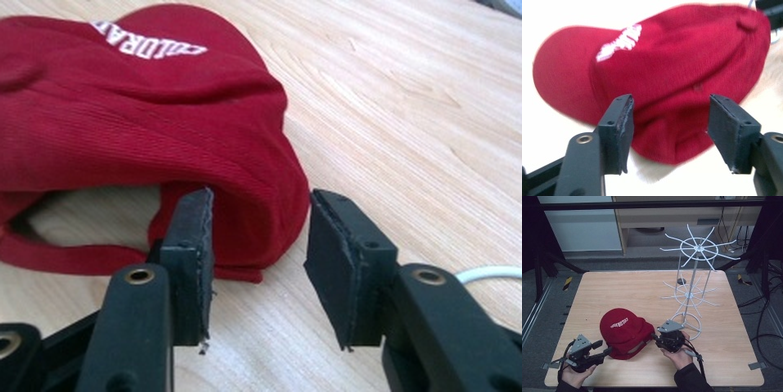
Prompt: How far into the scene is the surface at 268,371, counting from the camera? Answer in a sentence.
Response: The surface at 268,371 has a depth from the camera of 16 centimeters.

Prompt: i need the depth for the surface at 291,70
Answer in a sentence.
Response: From the lens, the surface at 291,70 is about 29 centimeters away.

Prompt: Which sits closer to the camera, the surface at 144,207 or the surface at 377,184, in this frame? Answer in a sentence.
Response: Of the surface at 144,207 and the surface at 377,184, the lower depth value goes to the surface at 144,207.

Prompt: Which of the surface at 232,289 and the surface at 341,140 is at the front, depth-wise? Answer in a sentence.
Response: In this photo, of the surface at 232,289 and the surface at 341,140, the one closer to the camera is the surface at 232,289.

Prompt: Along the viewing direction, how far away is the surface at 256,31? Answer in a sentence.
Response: From the lens, the surface at 256,31 is about 32 centimeters away.

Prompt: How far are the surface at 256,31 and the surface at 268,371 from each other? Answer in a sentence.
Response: The segment joining the surface at 256,31 and the surface at 268,371 has a length of 28 centimeters.

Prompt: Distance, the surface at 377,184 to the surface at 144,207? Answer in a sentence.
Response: The straight-line distance between the surface at 377,184 and the surface at 144,207 is 14 centimeters.

